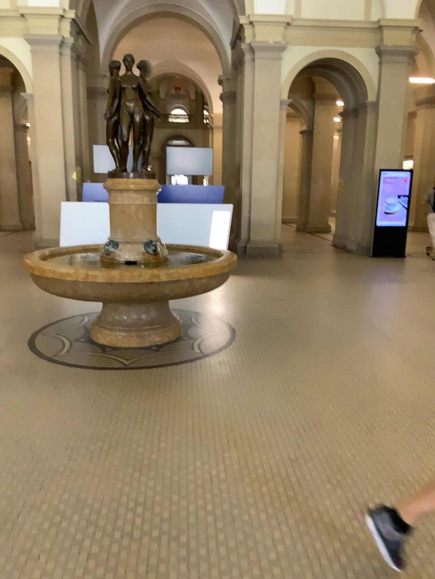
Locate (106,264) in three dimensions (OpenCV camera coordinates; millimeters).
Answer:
(-1019, -211, 4398)

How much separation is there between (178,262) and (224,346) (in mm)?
875

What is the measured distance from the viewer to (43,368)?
386 cm

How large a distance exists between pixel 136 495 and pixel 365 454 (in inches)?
49.3

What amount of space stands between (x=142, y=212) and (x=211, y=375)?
5.38 ft

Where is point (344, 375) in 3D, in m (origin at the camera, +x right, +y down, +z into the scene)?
(0.98, 0.69, 3.78)

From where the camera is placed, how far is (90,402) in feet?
10.7

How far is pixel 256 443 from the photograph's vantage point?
109 inches

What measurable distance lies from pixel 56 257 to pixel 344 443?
3.18 metres

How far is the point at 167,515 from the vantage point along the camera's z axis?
2.15 metres

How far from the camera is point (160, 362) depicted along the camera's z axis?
4012 millimetres

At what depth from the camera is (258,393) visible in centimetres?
344

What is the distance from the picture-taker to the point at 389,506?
2.19 m

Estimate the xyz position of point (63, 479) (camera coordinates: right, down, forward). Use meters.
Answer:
(-0.77, 0.96, 2.41)

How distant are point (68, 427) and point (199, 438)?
2.65 ft

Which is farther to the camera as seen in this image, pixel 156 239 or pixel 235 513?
pixel 156 239

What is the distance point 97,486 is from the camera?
236 centimetres

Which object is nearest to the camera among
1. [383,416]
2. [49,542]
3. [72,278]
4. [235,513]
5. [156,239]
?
[49,542]

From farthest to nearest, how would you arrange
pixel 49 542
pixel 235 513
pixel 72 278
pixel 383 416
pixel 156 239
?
pixel 156 239 > pixel 72 278 > pixel 383 416 > pixel 235 513 > pixel 49 542

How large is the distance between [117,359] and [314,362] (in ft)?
5.43

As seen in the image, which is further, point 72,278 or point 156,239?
point 156,239

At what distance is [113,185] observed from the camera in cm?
429

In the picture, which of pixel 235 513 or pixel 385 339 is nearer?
pixel 235 513
